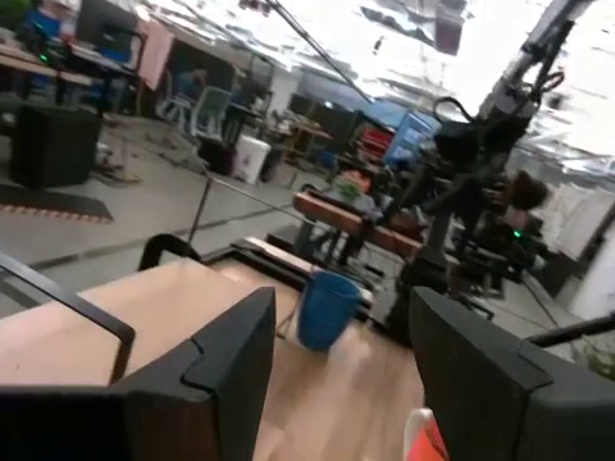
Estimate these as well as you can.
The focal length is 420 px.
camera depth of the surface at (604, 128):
454.1 centimetres
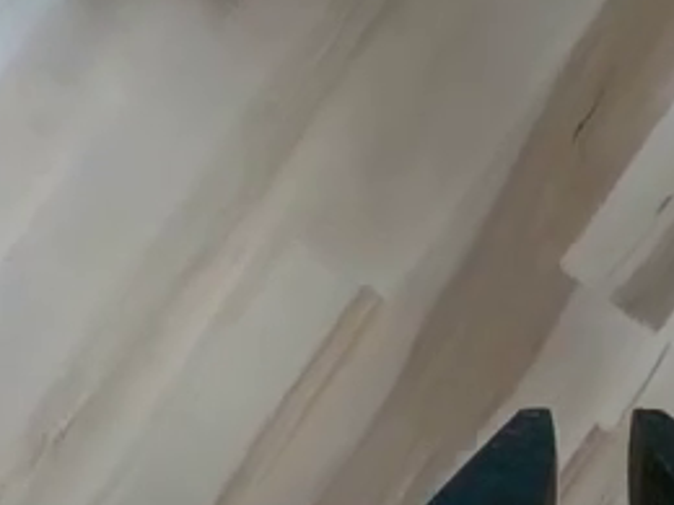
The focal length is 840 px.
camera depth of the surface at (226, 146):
34.0 centimetres
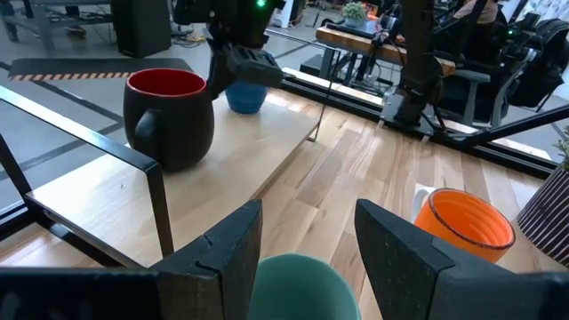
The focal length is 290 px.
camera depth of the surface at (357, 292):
32.4 centimetres
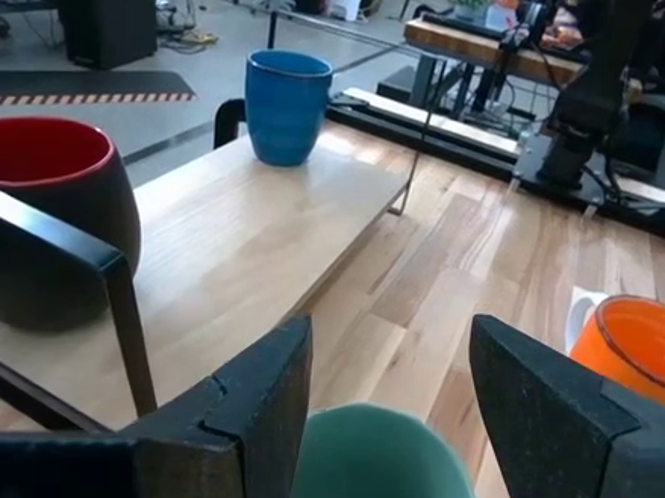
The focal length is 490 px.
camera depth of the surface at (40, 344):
29.6 centimetres
